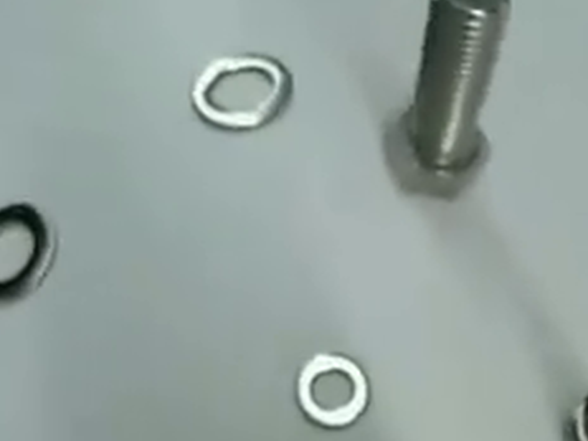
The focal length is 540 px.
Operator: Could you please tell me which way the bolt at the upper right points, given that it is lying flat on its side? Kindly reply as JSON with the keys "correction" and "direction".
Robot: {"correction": "The bolt is not lying on its side; it is standing on its head.", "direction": "up"}
Operator: Tell me if the small washer seen at [335, 391] is wider than 3.8 cm.
Robot: No.
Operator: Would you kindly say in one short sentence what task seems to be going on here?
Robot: It looks like loose hardware has been laid out on a plain surface, perhaps for sorting or picking up.
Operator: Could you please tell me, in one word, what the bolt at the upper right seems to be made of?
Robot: Metal
